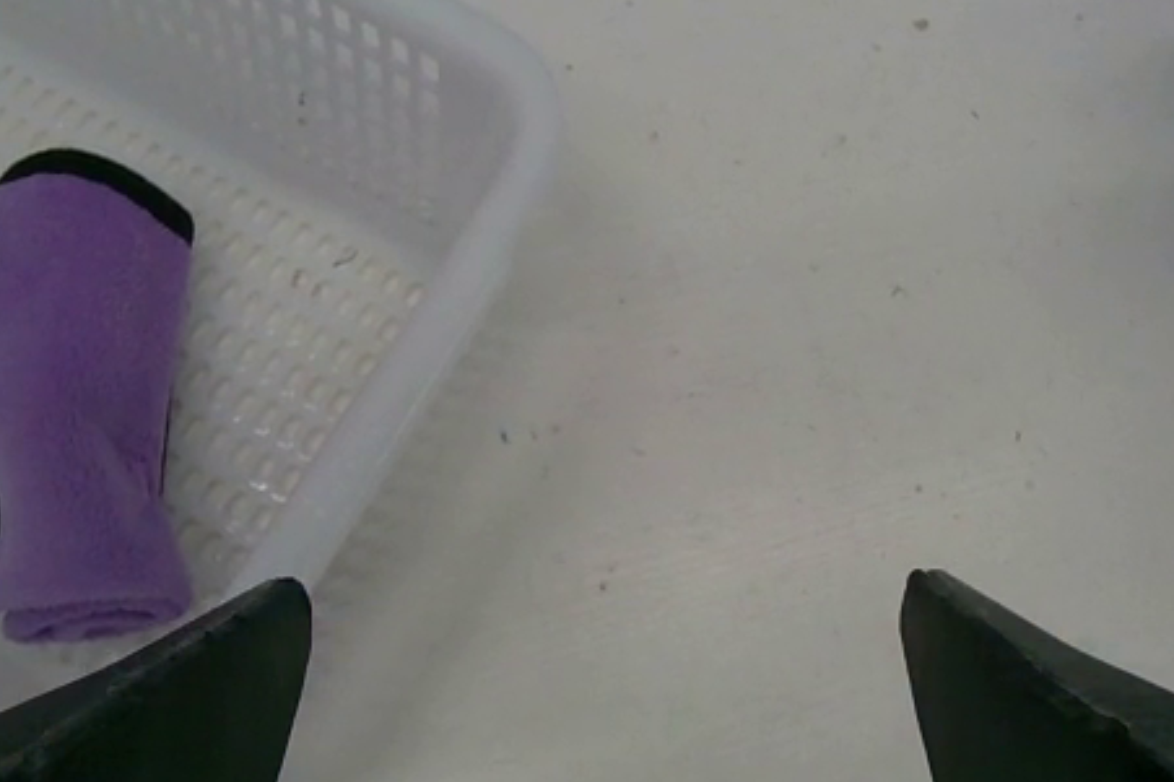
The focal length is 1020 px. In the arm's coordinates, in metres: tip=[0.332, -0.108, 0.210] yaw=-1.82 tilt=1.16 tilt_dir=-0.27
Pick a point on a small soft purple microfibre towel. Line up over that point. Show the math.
Small soft purple microfibre towel: at (61, 268)
Where the gripper would land: (596, 682)
Error right in the image ≈ -0.163 m
Error up in the image ≈ 0.113 m
Image right, in the arm's axes = (cos(yaw), sin(yaw)) = (cos(-1.82), sin(-1.82)) = (-0.247, -0.969)
Image up, in the arm's axes = (-sin(yaw), cos(yaw)) = (0.969, -0.247)
Move = error right · image right + error up · image up = -0.163 · (-0.247, -0.969) + 0.113 · (0.969, -0.247) = (0.150, 0.130) m
Goal = tip + move = (0.332, -0.108) + (0.150, 0.130) = (0.482, 0.022) m
Length of the move = √(0.150² + 0.130²) = 0.198 m
Already lined up (within 0.02 m)? 0.198 ≥ 0.02, so no
